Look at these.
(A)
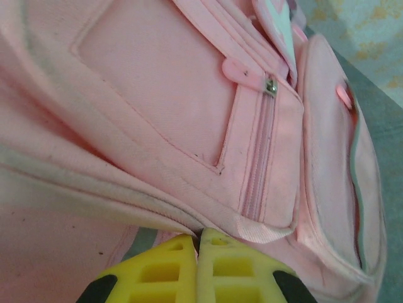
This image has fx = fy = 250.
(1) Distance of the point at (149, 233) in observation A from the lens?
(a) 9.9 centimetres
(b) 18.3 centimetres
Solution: a
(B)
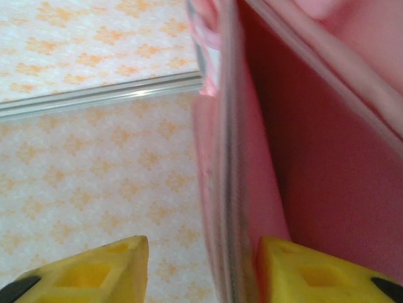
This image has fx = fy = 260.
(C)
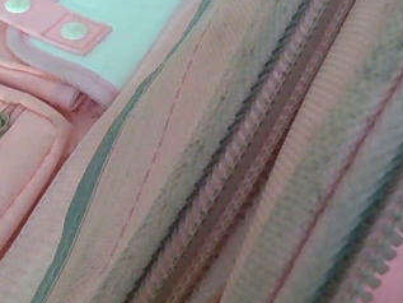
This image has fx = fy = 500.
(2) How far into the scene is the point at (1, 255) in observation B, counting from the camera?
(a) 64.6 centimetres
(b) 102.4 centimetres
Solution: a
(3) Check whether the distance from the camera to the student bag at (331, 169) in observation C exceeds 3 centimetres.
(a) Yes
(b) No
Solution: a
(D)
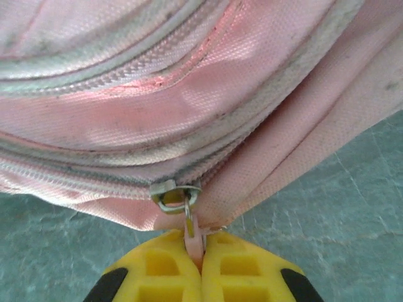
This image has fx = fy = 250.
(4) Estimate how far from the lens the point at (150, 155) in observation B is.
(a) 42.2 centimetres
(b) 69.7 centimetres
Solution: b
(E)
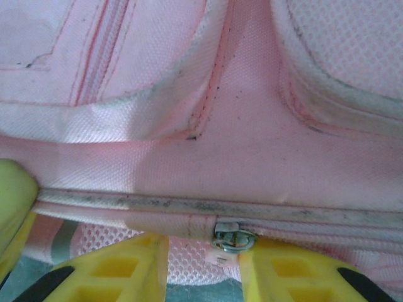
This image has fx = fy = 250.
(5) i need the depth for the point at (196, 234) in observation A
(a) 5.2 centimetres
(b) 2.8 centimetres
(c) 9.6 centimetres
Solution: c
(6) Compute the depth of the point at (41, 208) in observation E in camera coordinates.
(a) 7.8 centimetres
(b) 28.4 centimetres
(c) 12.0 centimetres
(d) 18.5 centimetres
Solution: a
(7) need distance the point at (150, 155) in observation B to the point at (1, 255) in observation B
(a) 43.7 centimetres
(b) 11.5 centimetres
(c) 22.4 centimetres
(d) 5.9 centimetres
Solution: a
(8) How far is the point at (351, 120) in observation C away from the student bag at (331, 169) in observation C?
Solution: 0.6 centimetres
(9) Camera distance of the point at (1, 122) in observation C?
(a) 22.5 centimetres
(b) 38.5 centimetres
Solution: a
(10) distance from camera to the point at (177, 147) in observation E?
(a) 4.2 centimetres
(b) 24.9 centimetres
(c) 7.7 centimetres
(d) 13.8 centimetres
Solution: c
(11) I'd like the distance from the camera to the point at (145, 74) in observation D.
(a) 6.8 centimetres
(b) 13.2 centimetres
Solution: a
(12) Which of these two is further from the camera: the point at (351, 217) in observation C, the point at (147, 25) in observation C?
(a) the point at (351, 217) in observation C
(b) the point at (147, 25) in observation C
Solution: b
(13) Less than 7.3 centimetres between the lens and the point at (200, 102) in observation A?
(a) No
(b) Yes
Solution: a
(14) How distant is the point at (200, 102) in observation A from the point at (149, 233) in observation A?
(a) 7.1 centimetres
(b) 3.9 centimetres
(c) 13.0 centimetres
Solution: a
